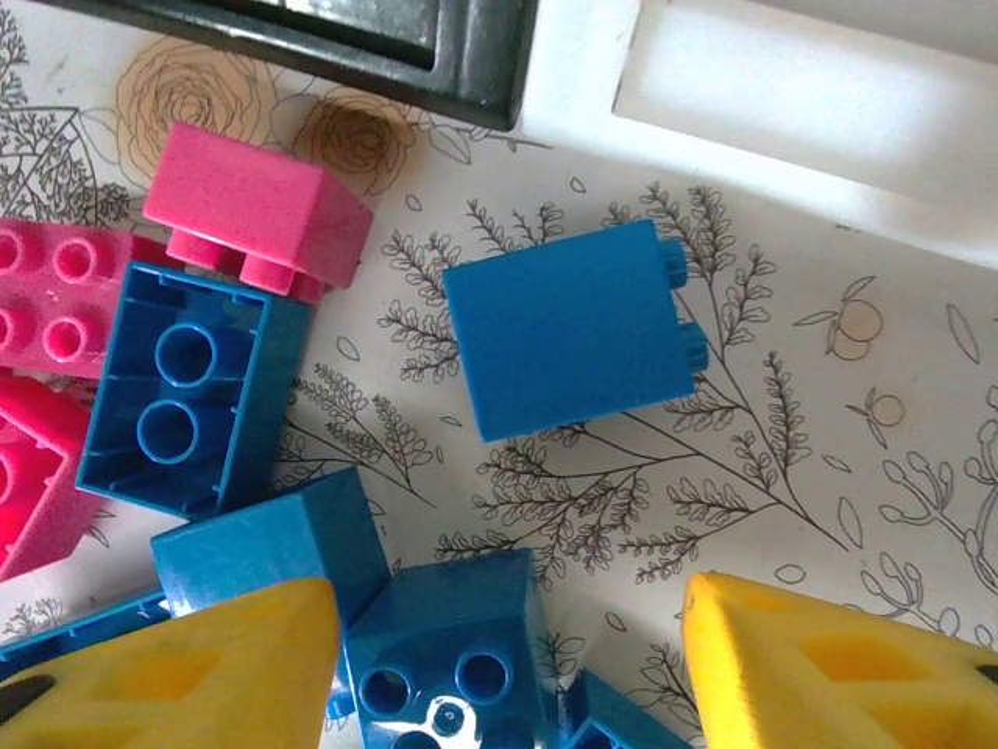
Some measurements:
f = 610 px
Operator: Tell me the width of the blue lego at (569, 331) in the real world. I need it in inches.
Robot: 1.5 inches
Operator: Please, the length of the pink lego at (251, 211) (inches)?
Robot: 1.7 inches
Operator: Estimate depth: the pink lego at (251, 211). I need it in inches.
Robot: 4.4 inches
